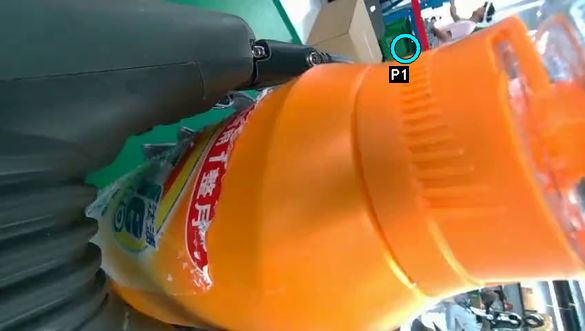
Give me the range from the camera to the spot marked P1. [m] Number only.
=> 2.51
